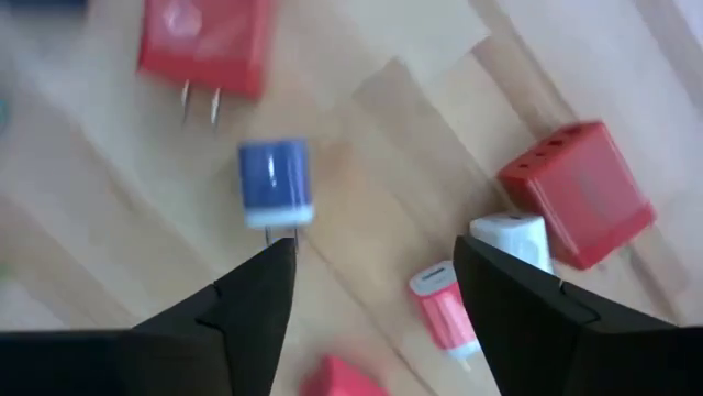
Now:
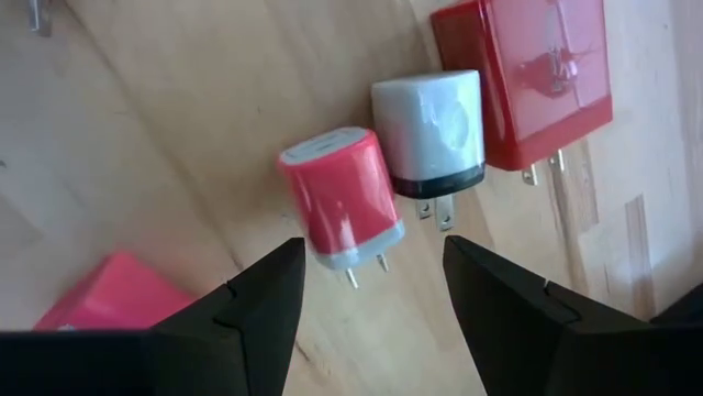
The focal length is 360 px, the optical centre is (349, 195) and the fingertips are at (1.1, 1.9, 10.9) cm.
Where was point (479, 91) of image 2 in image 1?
[544, 228]
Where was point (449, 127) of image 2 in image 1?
[526, 254]
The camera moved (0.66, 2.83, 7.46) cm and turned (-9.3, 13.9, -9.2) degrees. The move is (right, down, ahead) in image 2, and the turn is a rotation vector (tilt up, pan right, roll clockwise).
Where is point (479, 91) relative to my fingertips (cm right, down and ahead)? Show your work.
In image 1: (544, 228)
Lens distortion: small
Without the rotation = (544, 228) rotated by (9.3, -13.9, 9.2) degrees = (439, 190)
Disparity in y = 190 - 91 = 99 px
Pixels from centre = 190 - 195 = -5 px
Depth = (focal length * move down - pixels from centre * move ahead) / disparity = (360 * 2.83 - (-5) * 7.46) / 99 = (1018.8 - (-37.3)) / 99 = 1056.1 / 99 = 10.7 cm
Right of the camera = (x - centre x) * depth / focal length = (479 - 349) * 10.7 / 360 = 3.9 cm
Down from the camera = (y - centre y) * depth / focal length = (91 - 195) * 10.7 / 360 = -3.1 cm
From the fingertips = (right, down, depth) - fingertips = (3.9, -3.1, 10.7) - (1.1, 1.9, 10.9) = (2.8, -5.0, -0.2) cm
Would the fingertips close on that exact spot? no
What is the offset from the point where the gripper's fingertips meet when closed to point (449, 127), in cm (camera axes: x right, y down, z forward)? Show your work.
In image 1: (526, 254)
Lens distortion: small
Without the rotation = (526, 254) rotated by (9.3, -13.9, 9.2) degrees = (420, 211)
Disparity in y = 211 - 127 = 84 px
Pixels from centre = 211 - 195 = 16 px
Depth = (focal length * move down - pixels from centre * move ahead) / disparity = (360 * 2.83 - 16 * 7.46) / 84 = (1018.8 - 119.36) / 84 = 899.44 / 84 = 10.7 cm
Right of the camera = (x - centre x) * depth / focal length = (449 - 349) * 10.7 / 360 = 3.0 cm
Down from the camera = (y - centre y) * depth / focal length = (127 - 195) * 10.7 / 360 = -2.0 cm
From the fingertips = (right, down, depth) - fingertips = (3.0, -2.0, 10.7) - (1.1, 1.9, 10.9) = (1.9, -3.9, -0.2) cm
Would the fingertips close on that exact spot? no
